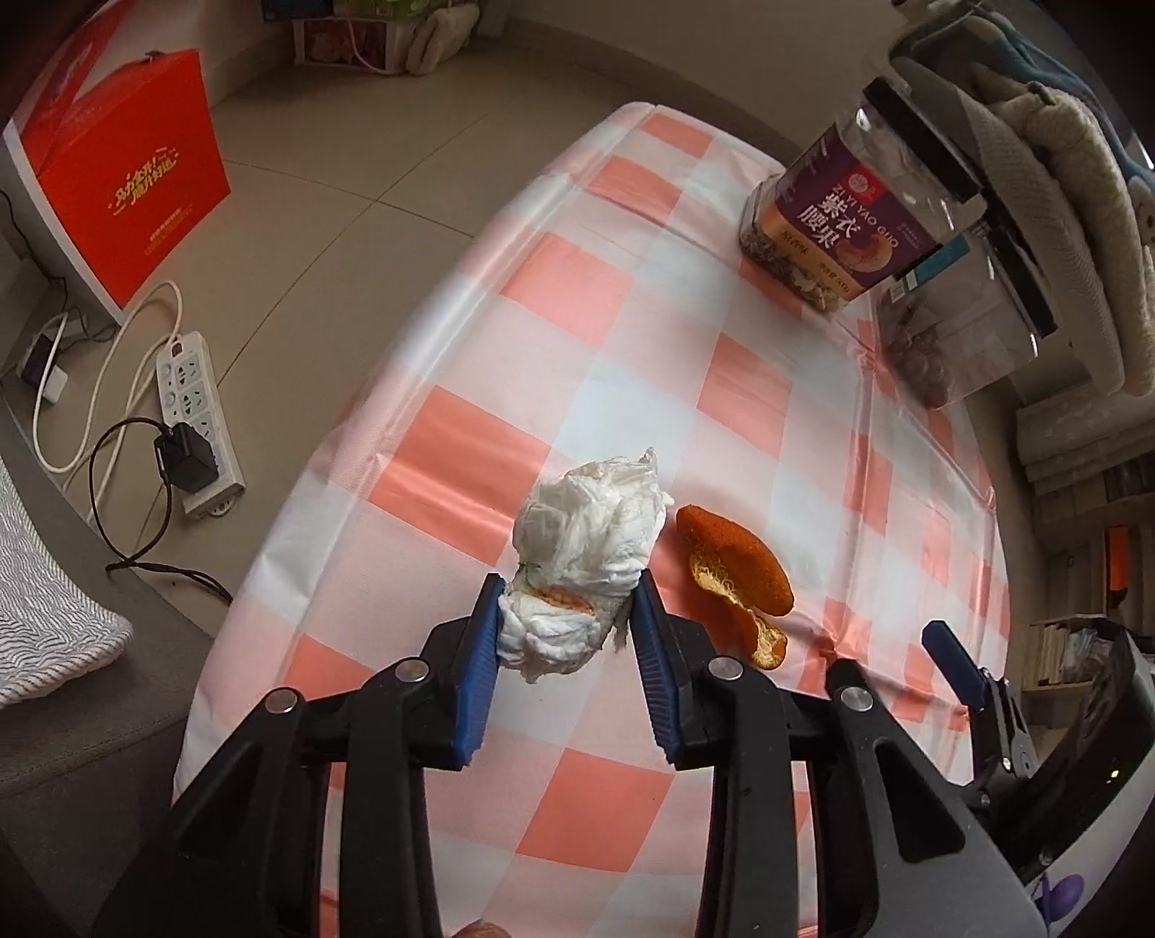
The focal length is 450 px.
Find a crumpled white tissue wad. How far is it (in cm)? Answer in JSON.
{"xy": [585, 549], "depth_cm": 10.4}
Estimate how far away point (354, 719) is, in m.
0.060
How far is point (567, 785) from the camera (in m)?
0.151
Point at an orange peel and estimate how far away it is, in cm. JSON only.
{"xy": [737, 571], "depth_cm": 18.5}
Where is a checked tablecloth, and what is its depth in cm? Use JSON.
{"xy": [650, 347], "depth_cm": 21.6}
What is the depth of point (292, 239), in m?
0.446
